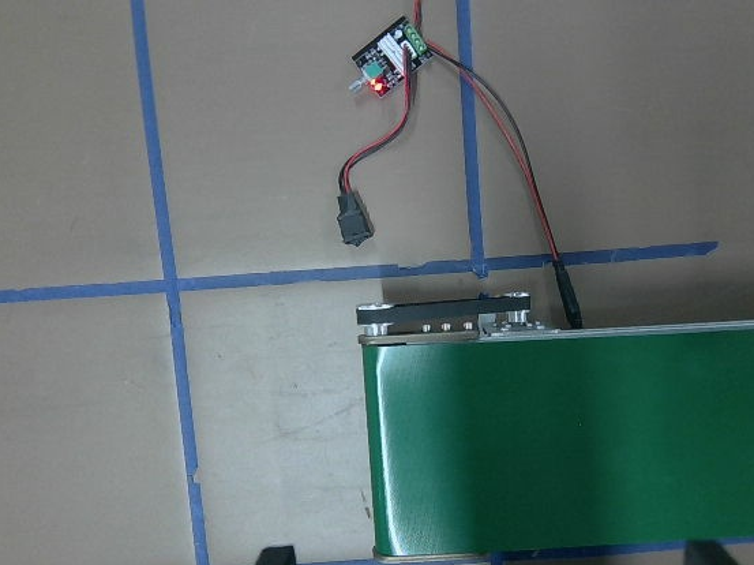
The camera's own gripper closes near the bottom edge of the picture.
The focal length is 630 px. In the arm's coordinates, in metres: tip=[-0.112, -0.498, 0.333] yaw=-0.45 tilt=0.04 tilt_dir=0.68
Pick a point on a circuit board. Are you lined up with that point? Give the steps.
Circuit board: pixel (379, 62)
Spot straight below the gripper: (451, 383)
Error right in the picture ≈ -0.046 m
Error up in the picture ≈ 0.231 m
Picture right, in the arm's axes = (cos(yaw), sin(yaw)) = (cos(-0.45), sin(-0.45)) = (0.900, -0.435)
Picture up, in the arm's axes = (-sin(yaw), cos(yaw)) = (0.435, 0.900)
Move = error right × picture right + error up × picture up = -0.046 × (0.900, -0.435) + 0.231 × (0.435, 0.900) = (0.059, 0.228) m
New position = tip + move = (-0.112, -0.498) + (0.059, 0.228) = (-0.053, -0.270) m
Distance to move = √(0.059² + 0.228²) = 0.236 m
Lined up (within 0.02 m)? 0.236 ≥ 0.02, so no
